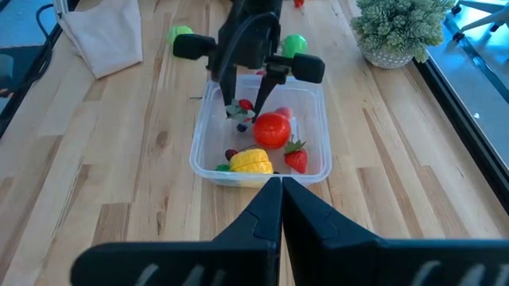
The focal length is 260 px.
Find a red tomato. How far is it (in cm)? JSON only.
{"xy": [273, 127], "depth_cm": 36.6}
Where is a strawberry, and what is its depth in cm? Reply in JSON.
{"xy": [296, 155], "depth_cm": 36.2}
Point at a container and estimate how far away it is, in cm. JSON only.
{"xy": [218, 137], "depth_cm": 40.1}
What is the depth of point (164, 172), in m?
0.368
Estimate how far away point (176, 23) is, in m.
0.573
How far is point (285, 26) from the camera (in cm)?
57.3
